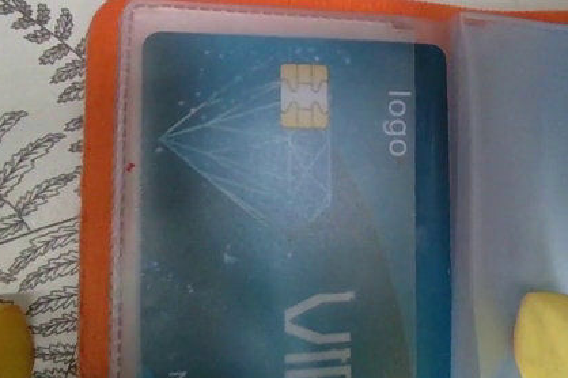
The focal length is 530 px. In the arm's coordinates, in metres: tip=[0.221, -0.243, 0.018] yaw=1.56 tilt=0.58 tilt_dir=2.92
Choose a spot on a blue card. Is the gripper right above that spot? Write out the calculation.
Blue card: at (295, 238)
Going straight down, the gripper lands at: (268, 325)
Error right in the image ≈ 0.004 m
Error up in the image ≈ 0.015 m
Image right, in the arm's axes = (cos(yaw), sin(yaw)) = (cos(1.56), sin(1.56)) = (0.011, 1.000)
Image up, in the arm's axes = (-sin(yaw), cos(yaw)) = (-1.000, 0.011)
Move = error right * image right + error up * image up = 0.004 * (0.011, 1.000) + 0.015 * (-1.000, 0.011) = (-0.015, 0.004) m
Goal = tip + move = (0.221, -0.243) + (-0.015, 0.004) = (0.206, -0.239) m
Length of the move = sqrt((-0.015)^2 + 0.004^2) = 0.016 m
Lined up (within 0.02 m)? 0.016 < 0.02, so yes
